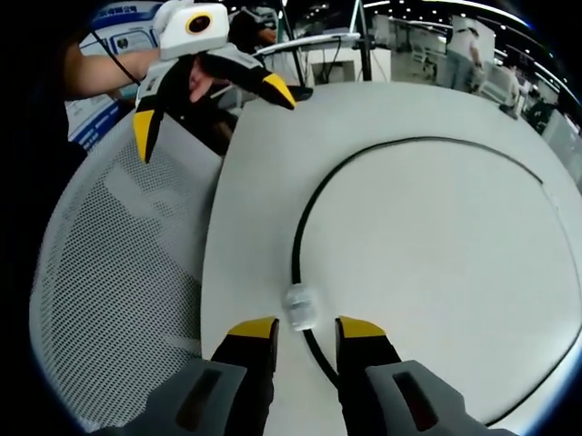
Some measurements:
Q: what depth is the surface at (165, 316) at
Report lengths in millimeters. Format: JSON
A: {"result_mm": 146}
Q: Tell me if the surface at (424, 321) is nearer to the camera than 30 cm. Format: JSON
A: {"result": true}
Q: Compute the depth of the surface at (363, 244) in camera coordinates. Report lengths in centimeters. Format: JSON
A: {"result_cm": 15.6}
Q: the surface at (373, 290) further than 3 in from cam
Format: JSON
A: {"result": true}
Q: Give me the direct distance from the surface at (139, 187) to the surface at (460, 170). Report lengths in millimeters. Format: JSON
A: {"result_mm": 401}
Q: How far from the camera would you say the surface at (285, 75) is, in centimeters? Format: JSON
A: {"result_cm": 123.5}
